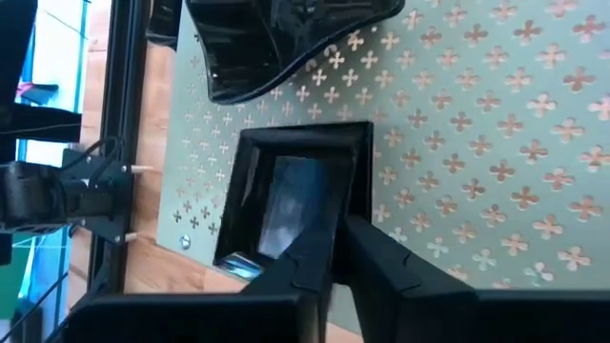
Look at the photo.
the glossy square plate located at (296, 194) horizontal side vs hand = Left.
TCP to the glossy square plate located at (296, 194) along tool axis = 23 mm.
